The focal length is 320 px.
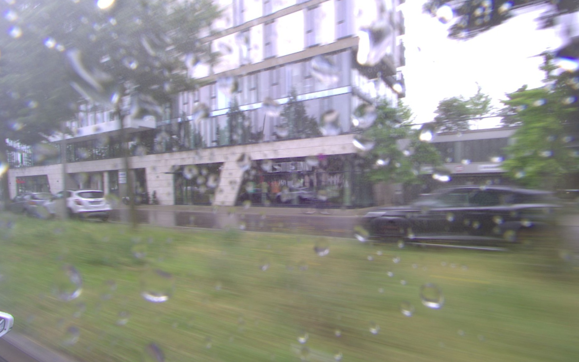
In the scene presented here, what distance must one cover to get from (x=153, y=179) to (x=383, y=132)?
22.1 metres

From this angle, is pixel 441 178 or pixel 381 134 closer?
pixel 381 134

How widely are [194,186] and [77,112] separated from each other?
62.0 feet

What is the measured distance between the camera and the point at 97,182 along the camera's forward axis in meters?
40.5

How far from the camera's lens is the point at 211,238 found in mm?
7103

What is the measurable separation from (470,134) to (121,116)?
82.6ft

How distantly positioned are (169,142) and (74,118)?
2083 centimetres

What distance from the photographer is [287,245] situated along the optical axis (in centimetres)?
613

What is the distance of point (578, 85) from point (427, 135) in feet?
86.8

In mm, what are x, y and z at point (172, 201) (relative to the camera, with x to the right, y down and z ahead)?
(-10535, 1833, 29214)

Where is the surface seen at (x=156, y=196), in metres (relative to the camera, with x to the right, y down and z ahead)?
(-12.13, 1.39, 29.57)

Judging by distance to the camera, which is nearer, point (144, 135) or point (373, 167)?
point (373, 167)

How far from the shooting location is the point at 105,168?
116 feet

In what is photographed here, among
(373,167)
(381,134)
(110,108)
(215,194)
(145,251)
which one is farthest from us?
(215,194)

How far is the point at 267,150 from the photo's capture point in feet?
77.0

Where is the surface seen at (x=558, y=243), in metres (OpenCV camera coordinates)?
(3.62, 0.80, 4.21)

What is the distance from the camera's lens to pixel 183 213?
2039cm

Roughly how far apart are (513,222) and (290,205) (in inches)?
659

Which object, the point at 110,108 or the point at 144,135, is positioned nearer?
the point at 110,108

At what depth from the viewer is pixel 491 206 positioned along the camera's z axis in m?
6.74

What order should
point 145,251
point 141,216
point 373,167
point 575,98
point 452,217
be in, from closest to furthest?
point 575,98 → point 145,251 → point 452,217 → point 141,216 → point 373,167

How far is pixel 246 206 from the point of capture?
2422 centimetres

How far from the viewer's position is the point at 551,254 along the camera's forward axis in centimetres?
429
